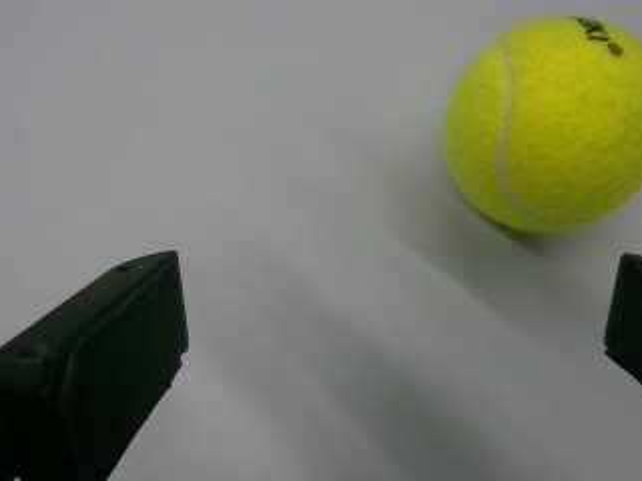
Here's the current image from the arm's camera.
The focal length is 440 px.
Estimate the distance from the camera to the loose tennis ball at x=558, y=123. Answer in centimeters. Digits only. 10.5
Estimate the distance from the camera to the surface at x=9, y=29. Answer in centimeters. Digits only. 22.7
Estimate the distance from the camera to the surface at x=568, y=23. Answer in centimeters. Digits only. 11.3
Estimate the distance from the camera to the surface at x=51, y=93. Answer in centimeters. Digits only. 20.8
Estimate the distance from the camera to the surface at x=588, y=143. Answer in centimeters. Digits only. 10.4
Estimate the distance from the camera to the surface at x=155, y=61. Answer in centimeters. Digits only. 20.9
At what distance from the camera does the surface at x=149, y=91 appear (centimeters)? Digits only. 20.2
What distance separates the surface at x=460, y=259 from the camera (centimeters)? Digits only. 15.7
